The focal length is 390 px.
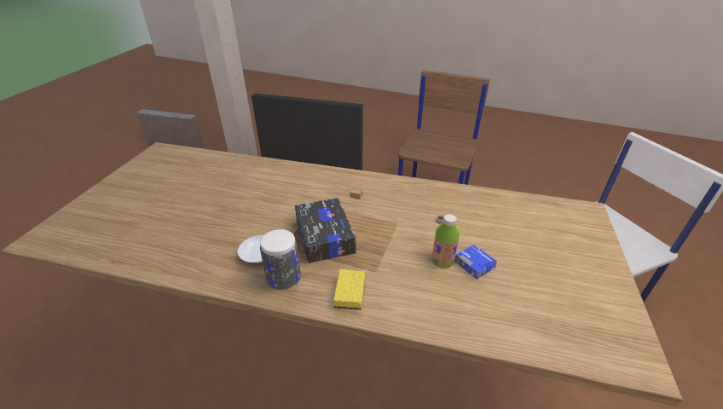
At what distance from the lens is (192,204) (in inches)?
49.40

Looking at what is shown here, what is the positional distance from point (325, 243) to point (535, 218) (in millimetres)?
655

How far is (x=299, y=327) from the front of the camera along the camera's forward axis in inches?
76.41

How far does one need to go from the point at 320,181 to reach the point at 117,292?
150.1cm

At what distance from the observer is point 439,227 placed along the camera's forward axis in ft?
3.257

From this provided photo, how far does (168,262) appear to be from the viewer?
1051 mm

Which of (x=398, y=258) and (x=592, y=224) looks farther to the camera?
(x=592, y=224)

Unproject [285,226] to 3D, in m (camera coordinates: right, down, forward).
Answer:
(-0.228, 0.065, 1.171)

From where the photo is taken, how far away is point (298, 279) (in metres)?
0.988

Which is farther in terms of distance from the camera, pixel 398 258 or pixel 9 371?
pixel 9 371

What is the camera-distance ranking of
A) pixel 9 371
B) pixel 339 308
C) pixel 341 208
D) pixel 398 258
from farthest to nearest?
pixel 9 371 > pixel 341 208 > pixel 398 258 > pixel 339 308

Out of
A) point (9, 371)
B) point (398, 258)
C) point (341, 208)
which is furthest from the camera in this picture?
point (9, 371)

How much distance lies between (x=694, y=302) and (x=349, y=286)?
2.139m

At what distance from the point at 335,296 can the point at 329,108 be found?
1612 millimetres

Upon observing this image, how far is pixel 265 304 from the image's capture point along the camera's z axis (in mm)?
938

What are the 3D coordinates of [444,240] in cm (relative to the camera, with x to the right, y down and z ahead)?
(20.7, 9.0, 97.9)

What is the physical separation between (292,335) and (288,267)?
109.8 cm

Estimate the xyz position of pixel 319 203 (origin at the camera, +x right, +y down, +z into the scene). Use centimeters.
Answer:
(-12.5, -0.4, 116.2)

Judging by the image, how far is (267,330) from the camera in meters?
1.929

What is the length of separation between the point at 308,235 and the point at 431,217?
395 mm

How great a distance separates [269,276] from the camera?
3.113 feet

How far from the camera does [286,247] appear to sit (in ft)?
2.975
